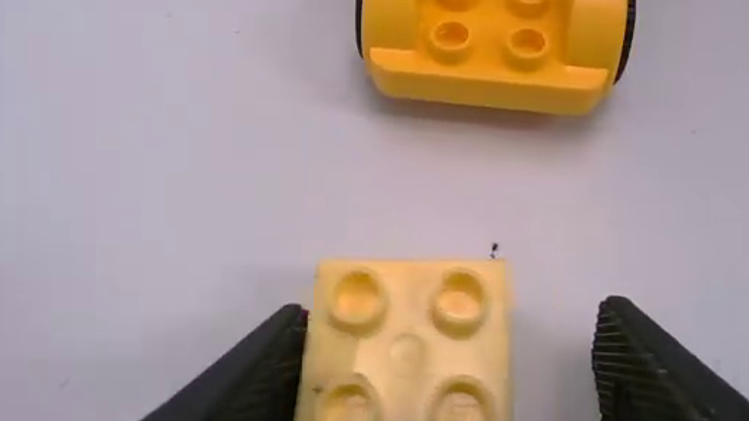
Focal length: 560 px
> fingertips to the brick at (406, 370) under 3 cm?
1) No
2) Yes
2) Yes
